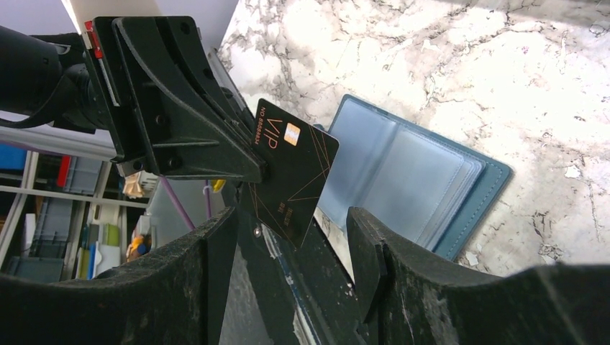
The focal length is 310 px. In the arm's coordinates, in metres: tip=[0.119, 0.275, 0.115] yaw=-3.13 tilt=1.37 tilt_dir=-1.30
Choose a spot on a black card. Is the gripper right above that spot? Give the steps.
Black card: at (297, 149)
Going straight down, the gripper lands at: (418, 235)
Error right in the picture ≈ -0.006 m
Error up in the picture ≈ 0.038 m
Picture right, in the arm's axes = (cos(yaw), sin(yaw)) = (cos(-3.13), sin(-3.13)) = (-1.000, -0.012)
Picture up, in the arm's axes = (-sin(yaw), cos(yaw)) = (0.012, -1.000)
Move = error right × picture right + error up × picture up = -0.006 × (-1.000, -0.012) + 0.038 × (0.012, -1.000) = (0.006, -0.038) m
Goal = tip + move = (0.119, 0.275) + (0.006, -0.038) = (0.125, 0.237) m
Length of the move = √(0.006² + (-0.038)²) = 0.038 m
Lined up (within 0.02 m)? 0.038 ≥ 0.02, so no
